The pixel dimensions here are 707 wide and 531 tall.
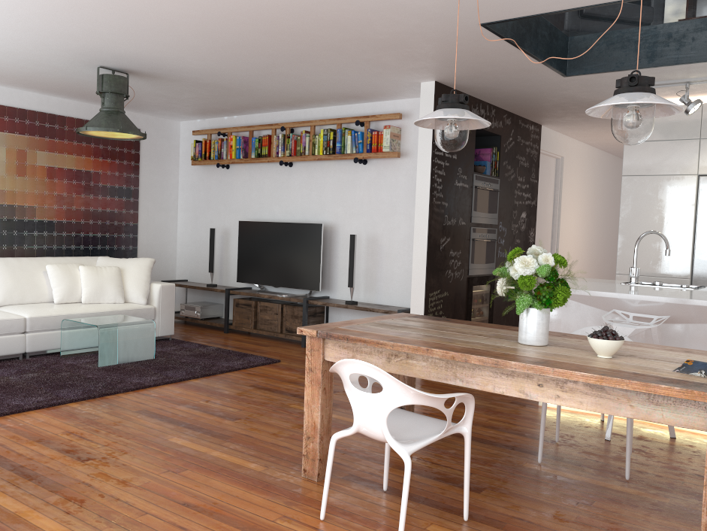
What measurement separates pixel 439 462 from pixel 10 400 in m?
2.79

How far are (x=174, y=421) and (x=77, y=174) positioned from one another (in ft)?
14.1

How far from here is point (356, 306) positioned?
6.43 metres

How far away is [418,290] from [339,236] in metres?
1.48

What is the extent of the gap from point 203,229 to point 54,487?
17.9ft

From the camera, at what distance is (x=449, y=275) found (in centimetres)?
608

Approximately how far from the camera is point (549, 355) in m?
2.73

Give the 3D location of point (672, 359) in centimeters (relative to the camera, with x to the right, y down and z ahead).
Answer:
(131, 39, 275)

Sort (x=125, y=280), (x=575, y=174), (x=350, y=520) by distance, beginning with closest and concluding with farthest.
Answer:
(x=350, y=520) → (x=125, y=280) → (x=575, y=174)

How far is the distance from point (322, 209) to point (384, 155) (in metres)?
1.02

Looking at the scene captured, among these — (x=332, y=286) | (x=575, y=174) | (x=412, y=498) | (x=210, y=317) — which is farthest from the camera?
(x=575, y=174)

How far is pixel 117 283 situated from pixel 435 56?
3716 mm

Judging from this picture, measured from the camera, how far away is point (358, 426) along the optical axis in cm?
269

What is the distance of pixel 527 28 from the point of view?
461cm

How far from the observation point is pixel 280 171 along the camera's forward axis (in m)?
7.45

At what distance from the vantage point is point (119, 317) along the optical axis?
5924mm

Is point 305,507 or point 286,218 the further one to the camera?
point 286,218

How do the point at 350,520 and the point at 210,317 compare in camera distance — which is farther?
the point at 210,317

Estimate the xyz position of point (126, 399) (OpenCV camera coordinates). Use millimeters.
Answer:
(-1542, 912, 4512)

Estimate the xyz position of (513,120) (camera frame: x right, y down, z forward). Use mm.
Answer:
(1676, -1515, 6999)

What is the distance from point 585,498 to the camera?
10.3ft

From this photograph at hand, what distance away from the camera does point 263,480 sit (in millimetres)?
3184

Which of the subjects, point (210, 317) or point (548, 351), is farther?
point (210, 317)
